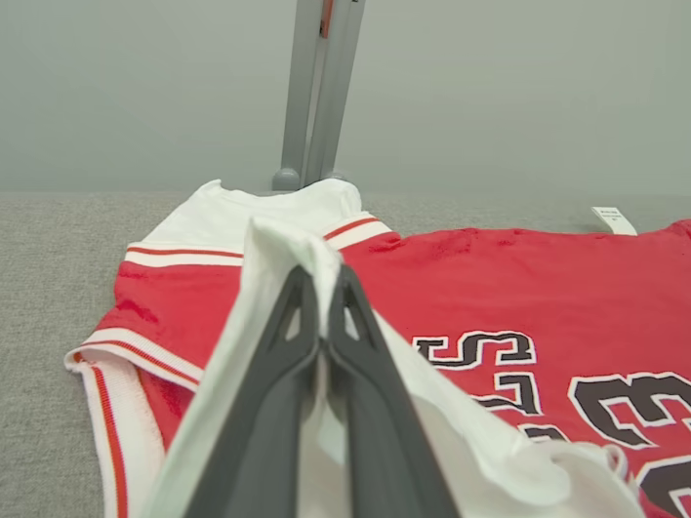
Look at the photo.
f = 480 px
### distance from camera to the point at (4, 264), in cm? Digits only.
24

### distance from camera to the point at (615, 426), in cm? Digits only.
22

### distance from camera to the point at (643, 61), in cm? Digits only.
74

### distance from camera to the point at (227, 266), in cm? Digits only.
25

